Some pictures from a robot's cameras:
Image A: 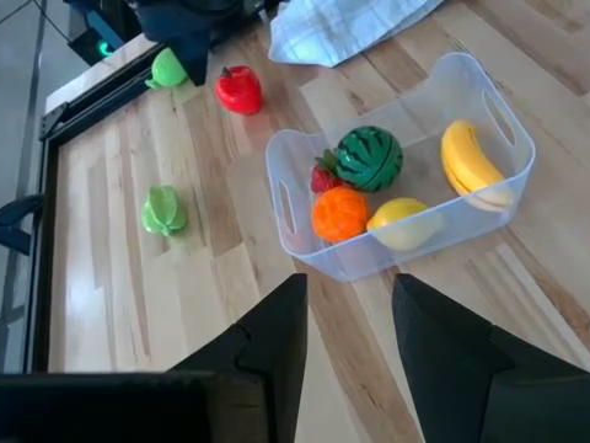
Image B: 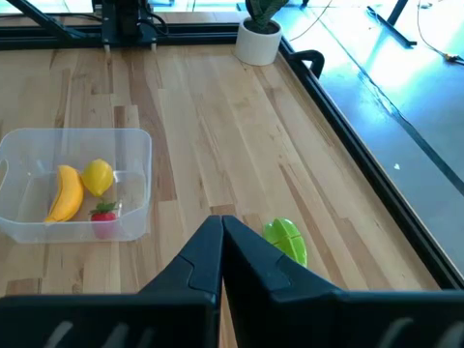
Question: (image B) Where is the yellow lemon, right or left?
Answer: left

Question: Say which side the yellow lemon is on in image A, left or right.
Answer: right

